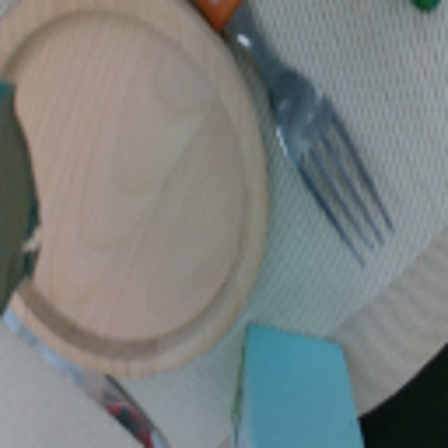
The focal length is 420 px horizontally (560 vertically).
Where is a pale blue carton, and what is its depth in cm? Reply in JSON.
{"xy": [295, 390], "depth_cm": 18.0}
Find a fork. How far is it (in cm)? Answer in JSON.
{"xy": [316, 141], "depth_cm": 16.7}
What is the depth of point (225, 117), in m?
0.162
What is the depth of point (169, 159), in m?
0.171
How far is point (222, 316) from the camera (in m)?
0.181
